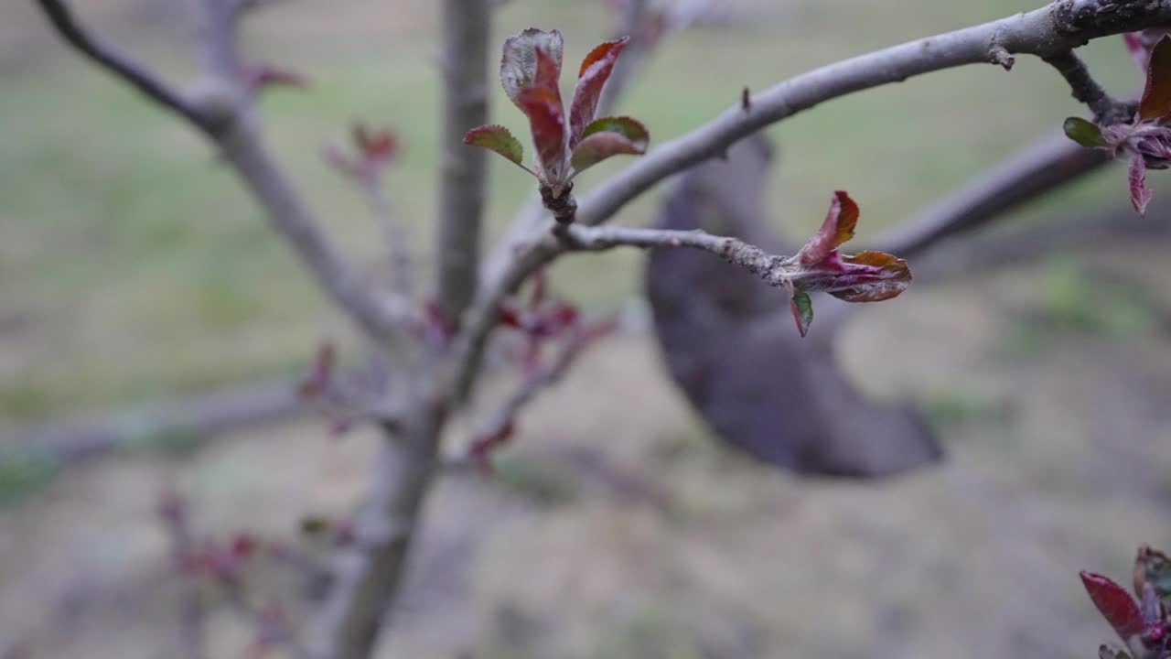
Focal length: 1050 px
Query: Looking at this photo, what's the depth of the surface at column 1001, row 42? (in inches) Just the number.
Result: 10.3
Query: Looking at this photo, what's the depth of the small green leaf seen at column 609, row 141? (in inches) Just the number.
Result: 9.9
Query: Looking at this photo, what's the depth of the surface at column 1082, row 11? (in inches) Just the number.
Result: 9.8
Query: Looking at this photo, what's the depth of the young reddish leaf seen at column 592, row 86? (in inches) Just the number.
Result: 10.2
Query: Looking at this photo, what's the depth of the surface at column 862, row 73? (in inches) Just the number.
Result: 11.0
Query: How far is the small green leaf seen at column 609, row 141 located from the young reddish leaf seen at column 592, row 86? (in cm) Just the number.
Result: 1.7
